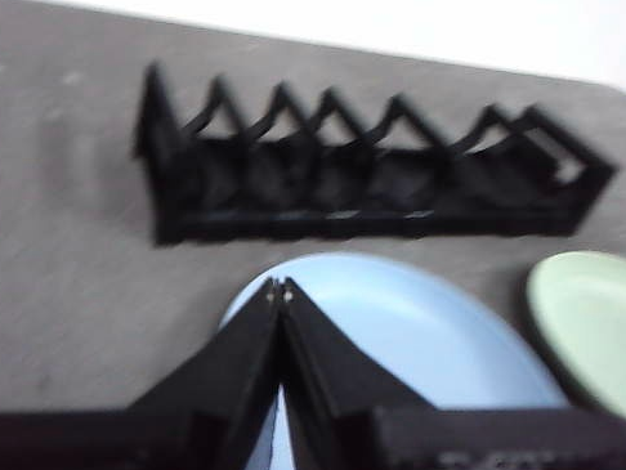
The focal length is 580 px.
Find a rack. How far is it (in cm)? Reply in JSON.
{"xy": [366, 178], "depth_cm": 43.8}
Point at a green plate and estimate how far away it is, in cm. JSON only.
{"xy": [611, 335], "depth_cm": 43.7}
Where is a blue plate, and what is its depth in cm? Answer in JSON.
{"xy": [411, 335], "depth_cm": 38.0}
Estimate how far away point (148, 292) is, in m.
0.352
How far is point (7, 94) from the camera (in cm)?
49.4
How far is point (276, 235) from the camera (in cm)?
42.4
